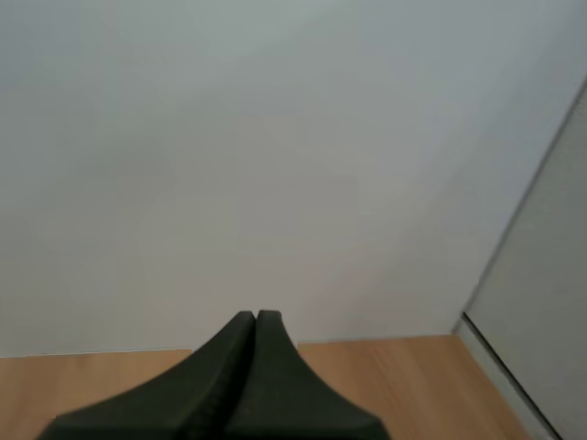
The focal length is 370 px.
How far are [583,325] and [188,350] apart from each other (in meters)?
0.472

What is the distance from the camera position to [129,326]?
1.454 ft

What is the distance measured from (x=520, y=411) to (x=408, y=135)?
15.46 inches

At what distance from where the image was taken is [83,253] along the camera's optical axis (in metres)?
0.377

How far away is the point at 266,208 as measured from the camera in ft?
1.276

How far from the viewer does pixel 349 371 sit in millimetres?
496

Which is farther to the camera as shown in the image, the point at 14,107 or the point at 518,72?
the point at 518,72

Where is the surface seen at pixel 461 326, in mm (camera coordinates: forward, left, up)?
(569, -267, -168)

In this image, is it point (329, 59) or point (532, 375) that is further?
point (532, 375)

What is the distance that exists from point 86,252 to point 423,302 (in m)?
0.434

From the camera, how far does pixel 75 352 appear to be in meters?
0.451

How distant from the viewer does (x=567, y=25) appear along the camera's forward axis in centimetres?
34.7

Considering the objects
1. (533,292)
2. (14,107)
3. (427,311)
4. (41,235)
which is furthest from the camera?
(427,311)

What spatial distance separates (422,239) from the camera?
0.456 meters

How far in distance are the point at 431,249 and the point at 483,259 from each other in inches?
3.57

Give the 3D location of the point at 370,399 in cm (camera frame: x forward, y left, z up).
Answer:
(46.3, -9.9, -23.2)

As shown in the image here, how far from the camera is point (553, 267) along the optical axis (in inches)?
16.64

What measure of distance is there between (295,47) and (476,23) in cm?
16.8

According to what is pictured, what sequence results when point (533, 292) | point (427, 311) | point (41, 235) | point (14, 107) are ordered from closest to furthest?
point (14, 107)
point (41, 235)
point (533, 292)
point (427, 311)

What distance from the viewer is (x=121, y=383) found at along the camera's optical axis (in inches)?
17.12

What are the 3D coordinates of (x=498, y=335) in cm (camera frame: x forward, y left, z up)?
(50.2, -28.8, -16.3)

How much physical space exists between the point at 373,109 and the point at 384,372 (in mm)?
356

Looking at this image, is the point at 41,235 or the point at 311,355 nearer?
the point at 41,235
